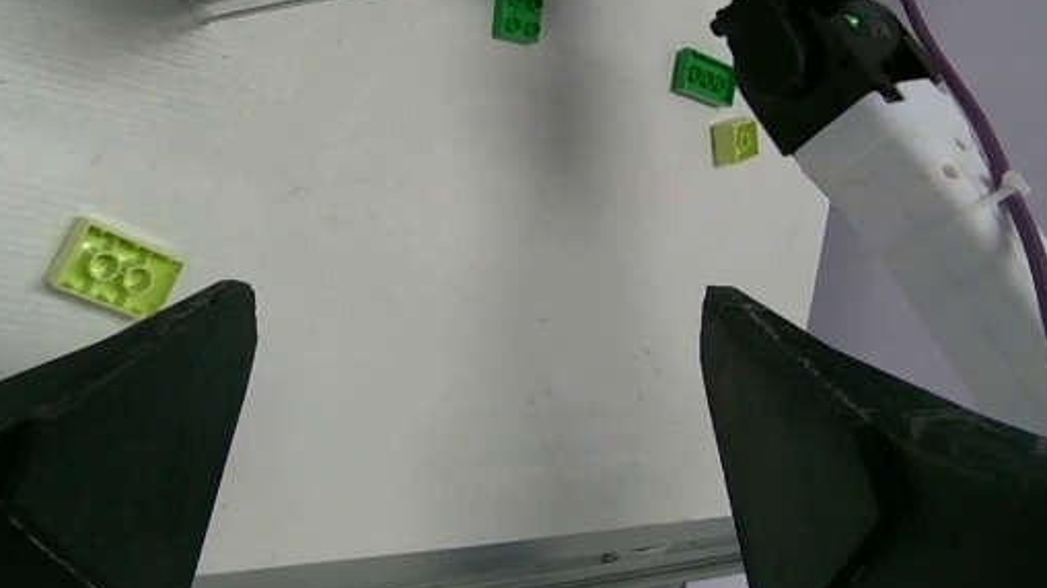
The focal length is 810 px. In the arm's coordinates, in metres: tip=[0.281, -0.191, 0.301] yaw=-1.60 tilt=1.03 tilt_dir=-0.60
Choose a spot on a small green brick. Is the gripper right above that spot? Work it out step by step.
Small green brick: pixel (103, 266)
Spot straight below the gripper: (68, 209)
Error right in the picture: about 0.011 m
Error up in the picture: about -0.026 m
Picture right, in the arm's axes = (cos(yaw), sin(yaw)) = (cos(-1.60), sin(-1.60)) = (-0.029, -1.000)
Picture up, in the arm's axes = (-sin(yaw), cos(yaw)) = (1.000, -0.029)
Move = error right * picture right + error up * picture up = 0.011 * (-0.029, -1.000) + (-0.026) * (1.000, -0.029) = (-0.026, -0.010) m
Goal = tip + move = (0.281, -0.191) + (-0.026, -0.010) = (0.255, -0.201) m
Length of the move = sqrt((-0.026)^2 + (-0.010)^2) = 0.028 m
Lined up (within 0.02 m)? 0.028 >= 0.02, so no
